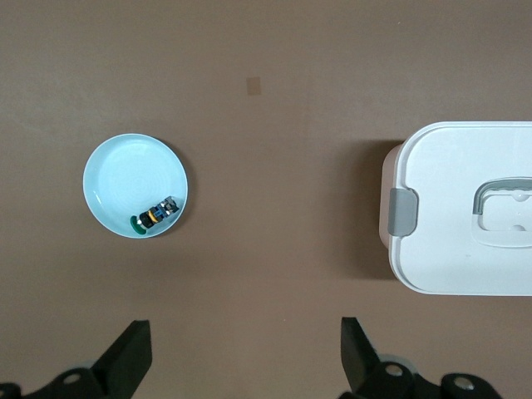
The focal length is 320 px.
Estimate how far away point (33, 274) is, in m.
0.612
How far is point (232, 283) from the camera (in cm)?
61.0
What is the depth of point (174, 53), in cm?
54.9
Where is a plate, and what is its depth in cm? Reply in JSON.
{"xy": [131, 172], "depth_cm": 57.8}
